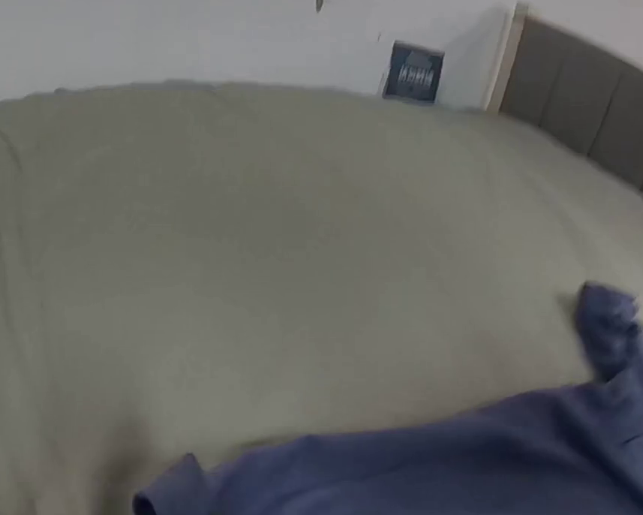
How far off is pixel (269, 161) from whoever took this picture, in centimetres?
Pixel (269, 161) sits about 47.8 centimetres away.

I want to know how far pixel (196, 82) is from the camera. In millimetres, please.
828 millimetres from the camera.

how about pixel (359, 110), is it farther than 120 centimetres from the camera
No.

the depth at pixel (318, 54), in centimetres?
I'd say 93.2 centimetres.

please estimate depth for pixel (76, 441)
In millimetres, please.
It's about 164 millimetres away.

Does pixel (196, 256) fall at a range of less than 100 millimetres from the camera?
No.

